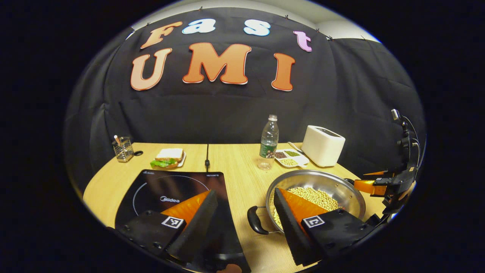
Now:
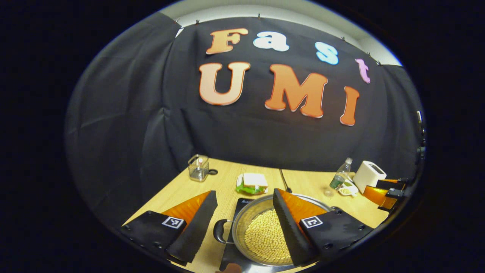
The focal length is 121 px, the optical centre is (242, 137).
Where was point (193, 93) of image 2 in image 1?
[127, 84]
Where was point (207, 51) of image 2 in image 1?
[141, 47]
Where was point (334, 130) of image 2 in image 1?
[266, 97]
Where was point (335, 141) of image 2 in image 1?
[271, 108]
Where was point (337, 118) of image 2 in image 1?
[268, 84]
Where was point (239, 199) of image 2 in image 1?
[142, 171]
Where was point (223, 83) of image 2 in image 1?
[148, 70]
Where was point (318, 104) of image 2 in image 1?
[240, 71]
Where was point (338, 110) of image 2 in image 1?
[268, 77]
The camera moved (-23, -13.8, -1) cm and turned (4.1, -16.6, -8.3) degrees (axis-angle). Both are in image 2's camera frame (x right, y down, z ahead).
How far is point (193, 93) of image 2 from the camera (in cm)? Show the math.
Same point in image 1: (127, 84)
Lens distortion: too large to triangulate
Estimated depth ≈ 66.4 cm
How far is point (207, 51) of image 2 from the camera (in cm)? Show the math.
Same point in image 1: (141, 47)
Lens distortion: too large to triangulate
Estimated depth ≈ 55.7 cm
